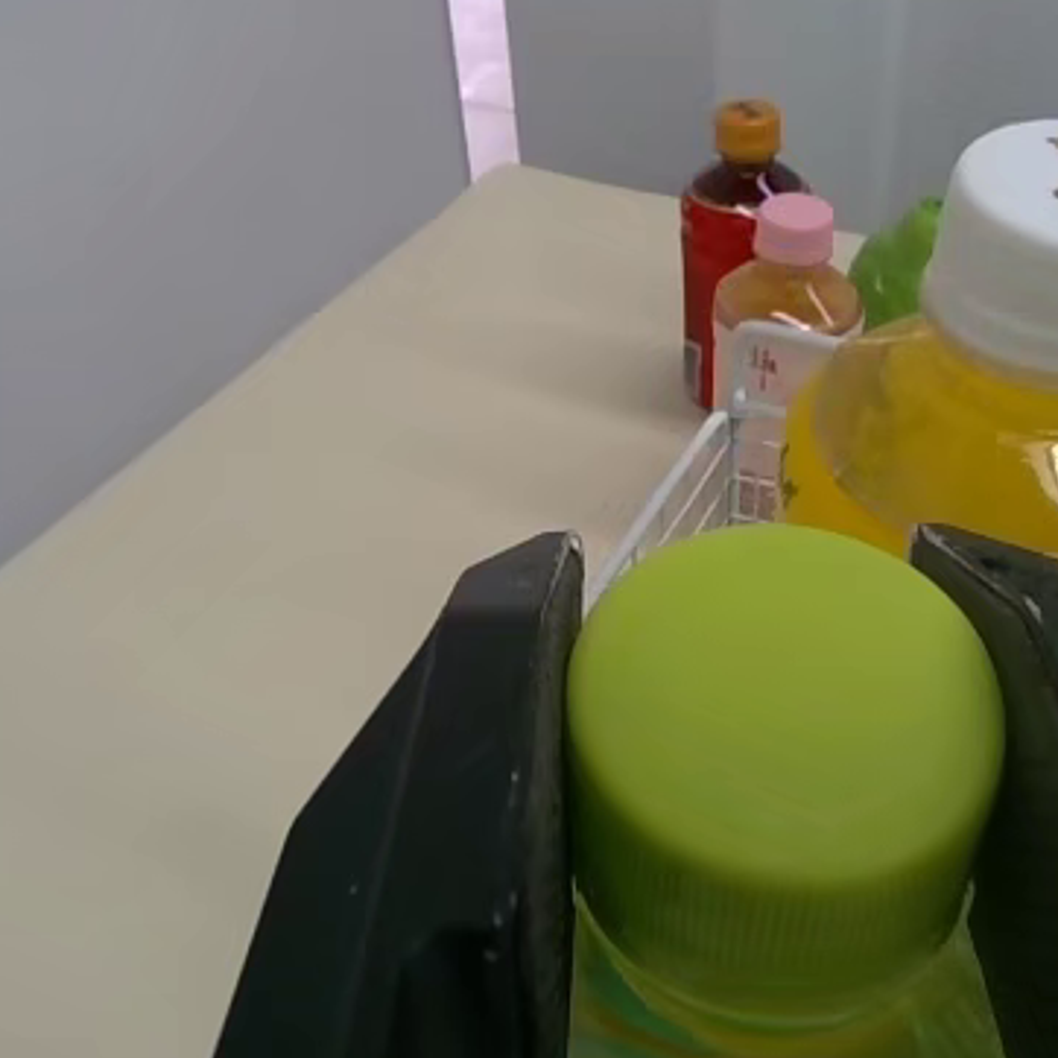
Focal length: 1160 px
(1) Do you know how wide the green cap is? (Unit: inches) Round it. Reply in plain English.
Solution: roughly 1 inch
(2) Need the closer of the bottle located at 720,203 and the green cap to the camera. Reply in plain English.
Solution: The green cap is nearer.
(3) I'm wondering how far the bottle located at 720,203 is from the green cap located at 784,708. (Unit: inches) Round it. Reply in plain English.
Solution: It comes to 18 inches.
